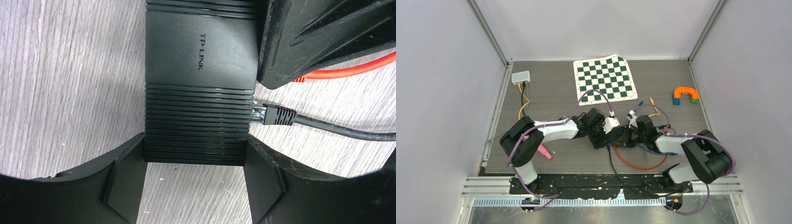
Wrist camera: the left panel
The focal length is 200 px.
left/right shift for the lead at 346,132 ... Right by 11.8 cm
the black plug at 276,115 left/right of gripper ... Right
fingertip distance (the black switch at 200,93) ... 4.4 cm
